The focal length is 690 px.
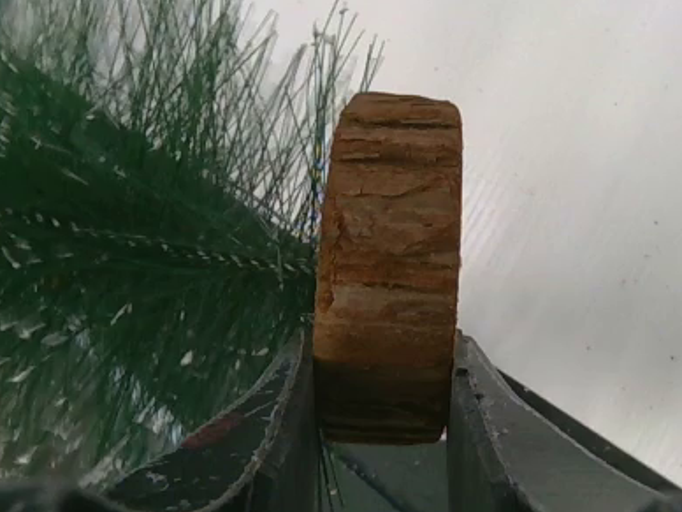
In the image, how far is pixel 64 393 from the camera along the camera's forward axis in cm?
16.8

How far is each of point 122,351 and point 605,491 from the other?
0.13 meters

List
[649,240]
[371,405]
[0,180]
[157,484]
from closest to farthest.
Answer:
[157,484]
[371,405]
[0,180]
[649,240]

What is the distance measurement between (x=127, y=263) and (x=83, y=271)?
0.01 meters

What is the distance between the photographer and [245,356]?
6.75 inches

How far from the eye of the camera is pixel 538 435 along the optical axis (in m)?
0.09

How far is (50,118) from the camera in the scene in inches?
6.39

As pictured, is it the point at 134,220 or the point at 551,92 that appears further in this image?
the point at 551,92

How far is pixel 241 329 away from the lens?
171 millimetres

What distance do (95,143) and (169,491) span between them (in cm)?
11.2

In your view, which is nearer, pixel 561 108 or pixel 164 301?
pixel 164 301

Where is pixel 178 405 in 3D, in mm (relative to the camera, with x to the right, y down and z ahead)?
(-39, 36, 171)

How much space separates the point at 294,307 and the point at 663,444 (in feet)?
0.68

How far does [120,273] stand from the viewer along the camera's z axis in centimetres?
16.7

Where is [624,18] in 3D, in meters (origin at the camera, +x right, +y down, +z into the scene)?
(0.143, -0.119, 0.333)

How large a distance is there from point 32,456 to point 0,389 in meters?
0.02

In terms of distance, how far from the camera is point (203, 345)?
6.71 inches

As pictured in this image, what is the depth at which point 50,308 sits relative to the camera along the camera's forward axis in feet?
0.54

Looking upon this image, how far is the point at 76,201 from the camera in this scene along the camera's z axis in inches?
6.46

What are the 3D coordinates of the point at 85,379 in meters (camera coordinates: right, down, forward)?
(-0.060, 0.029, 0.168)

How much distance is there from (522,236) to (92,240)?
23.5 centimetres

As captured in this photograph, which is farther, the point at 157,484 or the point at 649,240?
the point at 649,240

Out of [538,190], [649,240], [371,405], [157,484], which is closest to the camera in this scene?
[157,484]
